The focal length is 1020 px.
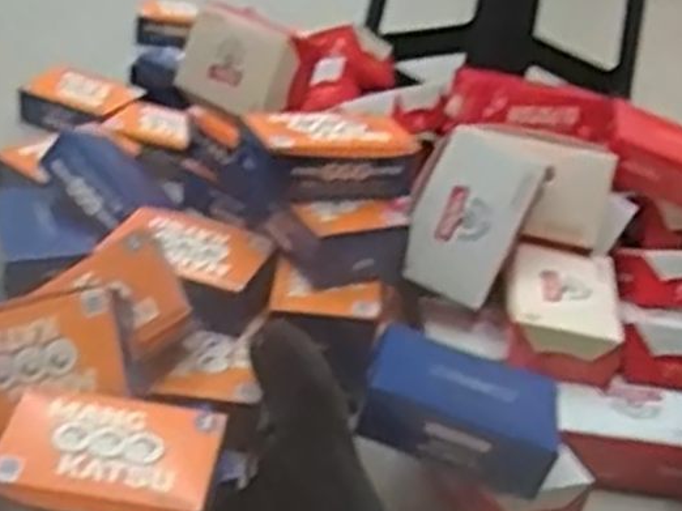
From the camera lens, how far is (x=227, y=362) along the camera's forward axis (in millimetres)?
1041

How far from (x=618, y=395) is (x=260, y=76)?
54.0cm

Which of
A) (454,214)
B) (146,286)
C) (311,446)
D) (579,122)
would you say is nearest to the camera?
(311,446)

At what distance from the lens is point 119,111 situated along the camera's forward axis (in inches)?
60.40

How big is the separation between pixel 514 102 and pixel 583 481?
51.3cm

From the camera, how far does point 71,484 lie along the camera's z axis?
0.792 meters

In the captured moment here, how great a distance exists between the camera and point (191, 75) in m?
1.288

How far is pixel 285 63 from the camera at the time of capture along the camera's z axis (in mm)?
1179

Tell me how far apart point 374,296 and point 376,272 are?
0.029 m

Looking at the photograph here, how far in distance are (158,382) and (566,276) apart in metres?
0.453

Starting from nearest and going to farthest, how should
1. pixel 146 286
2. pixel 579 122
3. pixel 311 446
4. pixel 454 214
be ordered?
pixel 311 446, pixel 146 286, pixel 454 214, pixel 579 122

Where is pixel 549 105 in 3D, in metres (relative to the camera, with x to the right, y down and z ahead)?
(0.264, -0.190, 1.299)

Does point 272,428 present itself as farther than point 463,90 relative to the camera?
No

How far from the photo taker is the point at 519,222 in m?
1.122

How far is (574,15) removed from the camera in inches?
57.05

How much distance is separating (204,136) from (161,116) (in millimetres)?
261

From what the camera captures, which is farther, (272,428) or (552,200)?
(552,200)

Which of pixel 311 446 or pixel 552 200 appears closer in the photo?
pixel 311 446

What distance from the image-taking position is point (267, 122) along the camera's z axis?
111.4 centimetres

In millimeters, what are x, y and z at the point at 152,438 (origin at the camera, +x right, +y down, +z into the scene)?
(-155, 150, 832)

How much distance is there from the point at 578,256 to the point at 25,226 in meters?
0.676

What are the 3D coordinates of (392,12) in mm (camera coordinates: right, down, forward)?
(82, -386, 1629)

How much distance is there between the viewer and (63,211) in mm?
1289
